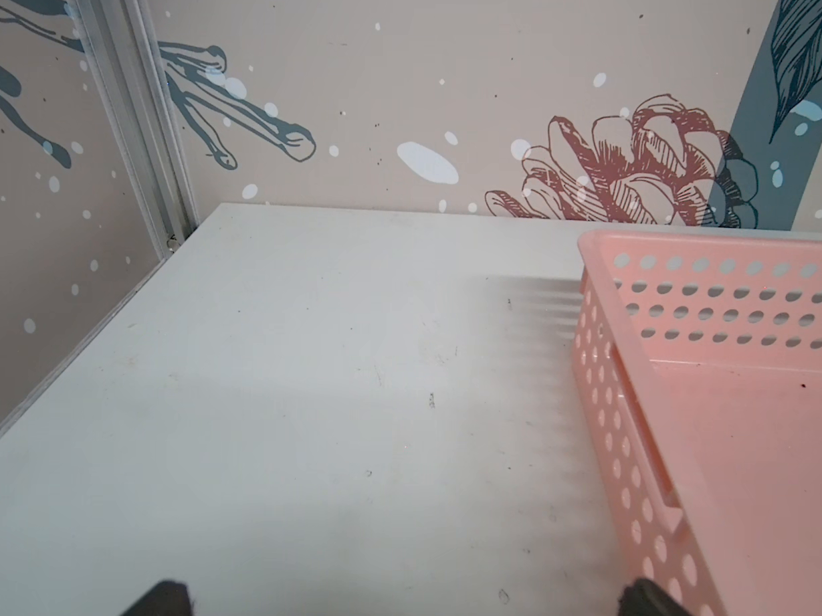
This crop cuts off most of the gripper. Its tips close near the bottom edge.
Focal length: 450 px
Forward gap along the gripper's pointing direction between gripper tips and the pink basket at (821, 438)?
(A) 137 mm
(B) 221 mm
A
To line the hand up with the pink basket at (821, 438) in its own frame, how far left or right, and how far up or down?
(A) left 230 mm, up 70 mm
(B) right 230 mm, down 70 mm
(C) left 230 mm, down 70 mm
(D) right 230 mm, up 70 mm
B
